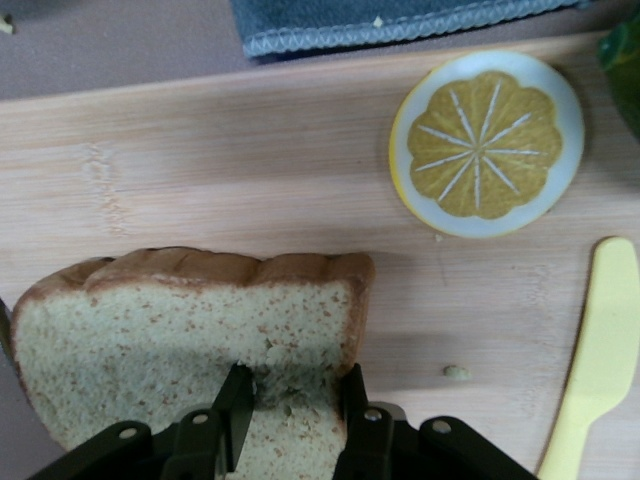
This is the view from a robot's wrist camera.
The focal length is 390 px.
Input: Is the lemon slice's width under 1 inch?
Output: no
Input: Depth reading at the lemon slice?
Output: ~4.7 inches
